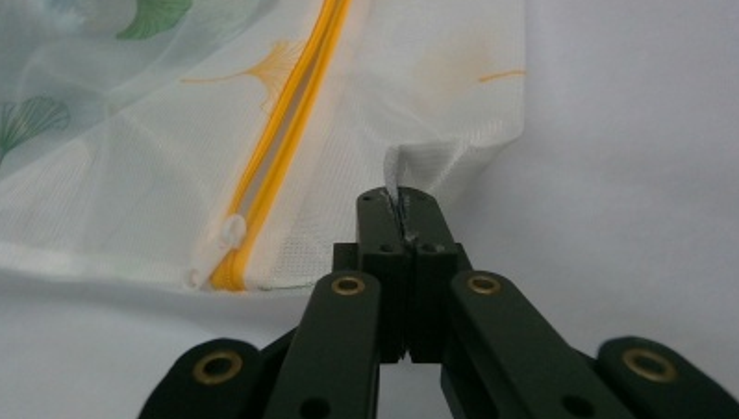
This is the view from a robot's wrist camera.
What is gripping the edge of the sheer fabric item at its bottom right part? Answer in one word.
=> Gripper
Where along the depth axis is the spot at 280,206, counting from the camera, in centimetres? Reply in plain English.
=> Somewhere near 15.8 centimeters.
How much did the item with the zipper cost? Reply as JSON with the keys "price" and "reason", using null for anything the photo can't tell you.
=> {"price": null, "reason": "The photo doesn't show what it cost."}
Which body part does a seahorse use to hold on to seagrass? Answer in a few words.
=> Its curled tail
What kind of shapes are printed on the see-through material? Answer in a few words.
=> Fan-shaped leaves
